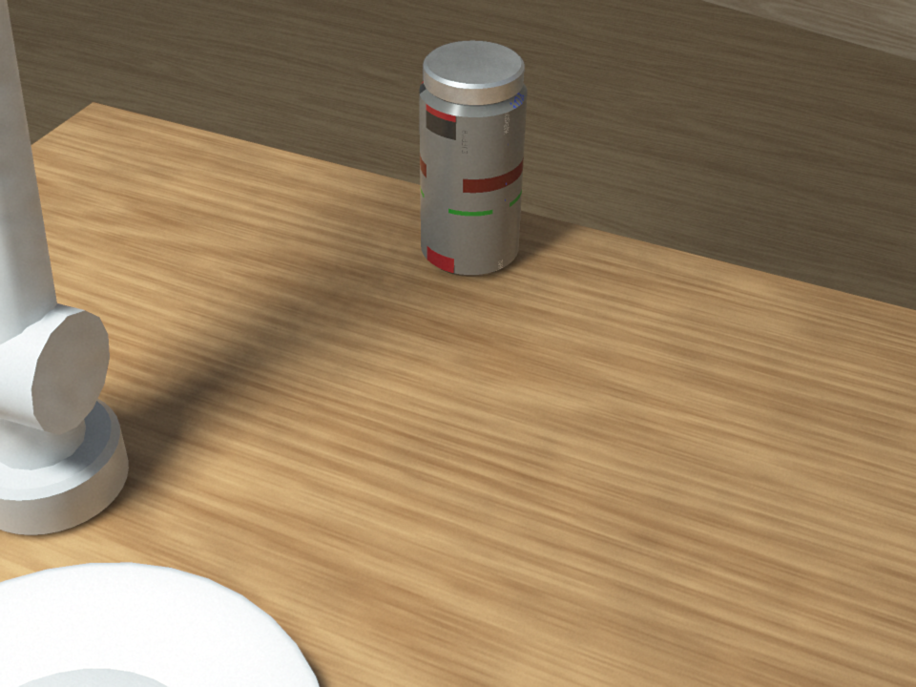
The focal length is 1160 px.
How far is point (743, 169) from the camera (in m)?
2.198
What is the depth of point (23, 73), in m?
2.459
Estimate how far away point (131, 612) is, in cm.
56.6
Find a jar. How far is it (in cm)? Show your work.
Pixel: (471, 156)
Opposite edges: (473, 41), (473, 276)
Size in pixels = 276 - 41 = 235 px
Physical size ~ 15.5 cm
Depth = focal length * physical size / size in pixels = 1160 * 15.5 / 235 = 76.5 cm
